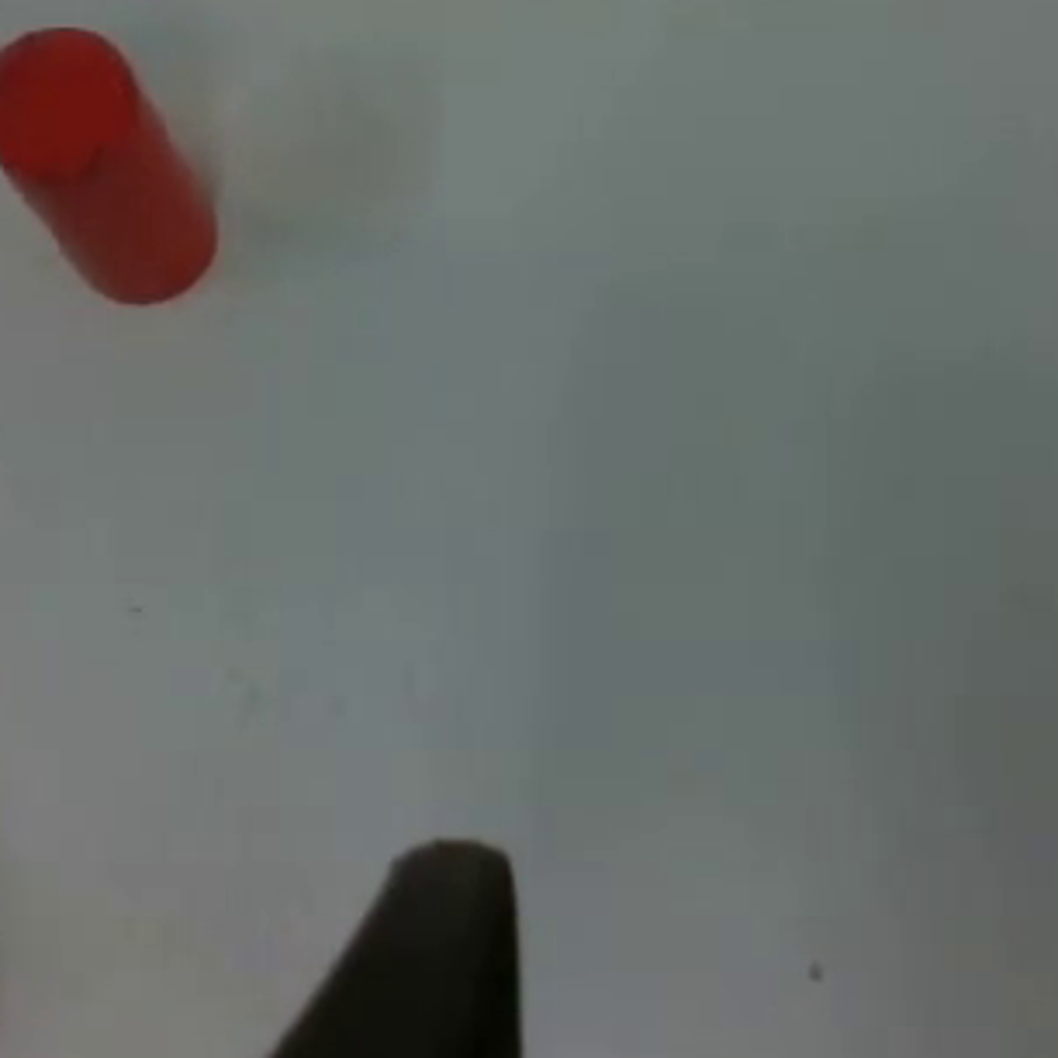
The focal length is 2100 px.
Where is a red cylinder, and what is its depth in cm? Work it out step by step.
Position in the image: (70, 122)
Edge pixels: (32, 206), (165, 126)
Apparent size = sqrt((165 - 32)^2 + (206 - 126)^2) = 155 px
True size ≈ 2.8 cm
Depth = focal length * true size / apparent size = 2100 * 2.8 / 155 = 37.9 cm
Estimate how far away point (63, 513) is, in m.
0.40
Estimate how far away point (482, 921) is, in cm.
10.3
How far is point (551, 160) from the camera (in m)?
0.43
